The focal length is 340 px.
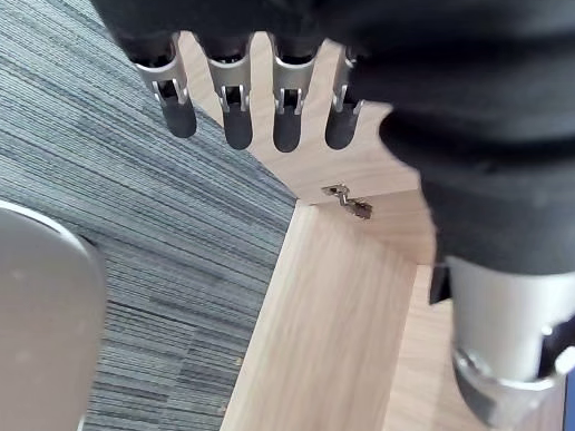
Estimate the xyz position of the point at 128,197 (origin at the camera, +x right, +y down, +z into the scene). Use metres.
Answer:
(-0.268, -0.030, 0.560)

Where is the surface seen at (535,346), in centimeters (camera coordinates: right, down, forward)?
(6.1, 3.2, 8.6)

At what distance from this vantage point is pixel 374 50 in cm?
6.1

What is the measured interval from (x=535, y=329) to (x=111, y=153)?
597 millimetres

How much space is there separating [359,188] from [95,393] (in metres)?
0.53

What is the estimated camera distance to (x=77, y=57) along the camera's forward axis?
527mm

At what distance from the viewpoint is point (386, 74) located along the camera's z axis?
2.38 inches

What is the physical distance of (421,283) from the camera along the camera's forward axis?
833 mm

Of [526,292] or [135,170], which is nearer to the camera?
[526,292]

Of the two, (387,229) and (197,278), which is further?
(387,229)

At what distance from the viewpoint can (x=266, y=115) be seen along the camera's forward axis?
514 millimetres

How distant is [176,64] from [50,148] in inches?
19.45

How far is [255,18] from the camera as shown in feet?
0.23

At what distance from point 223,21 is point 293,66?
0.301ft

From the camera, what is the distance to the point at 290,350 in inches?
25.50

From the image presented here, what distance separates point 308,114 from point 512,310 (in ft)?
1.38

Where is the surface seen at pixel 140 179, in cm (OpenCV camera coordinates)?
(-25.3, -6.2, 57.2)

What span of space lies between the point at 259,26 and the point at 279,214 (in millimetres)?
654

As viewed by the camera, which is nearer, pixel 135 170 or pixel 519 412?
pixel 519 412

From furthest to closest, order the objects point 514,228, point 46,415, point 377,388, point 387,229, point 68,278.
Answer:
1. point 377,388
2. point 387,229
3. point 68,278
4. point 46,415
5. point 514,228

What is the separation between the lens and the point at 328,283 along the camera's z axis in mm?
704

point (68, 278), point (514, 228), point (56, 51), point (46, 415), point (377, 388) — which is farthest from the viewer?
point (377, 388)

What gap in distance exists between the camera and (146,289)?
56.9 centimetres
